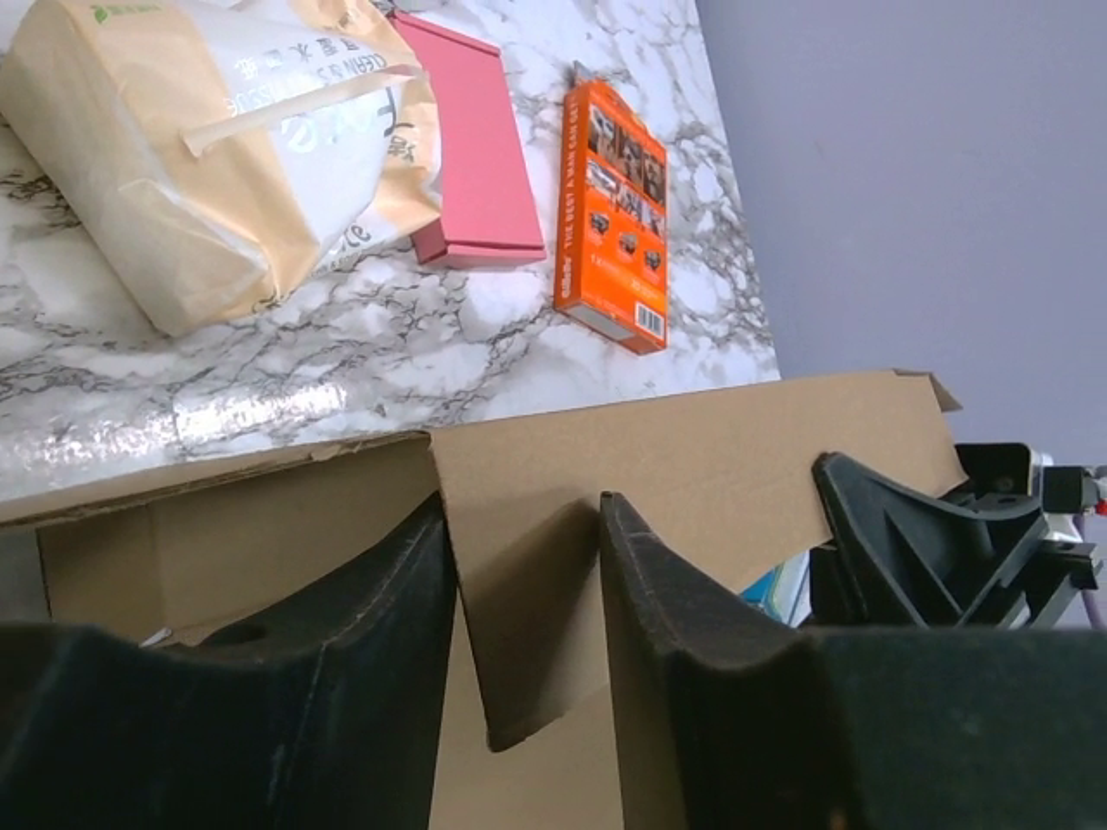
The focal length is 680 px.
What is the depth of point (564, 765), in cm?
38.1
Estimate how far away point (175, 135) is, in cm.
21.4
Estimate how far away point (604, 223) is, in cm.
46.2
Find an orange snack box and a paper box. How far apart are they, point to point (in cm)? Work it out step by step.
Orange snack box: pixel (613, 263), depth: about 46.2 cm
Paper box: pixel (182, 549), depth: about 25.7 cm
Gap in the image plane: about 24.0 cm
Depth gap = 46.2 - 25.7 = 20.5 cm
Distance = sqrt(gap in the image plane^2 + depth gap^2) = sqrt(24.0^2 + 20.5^2) = 31.6 cm
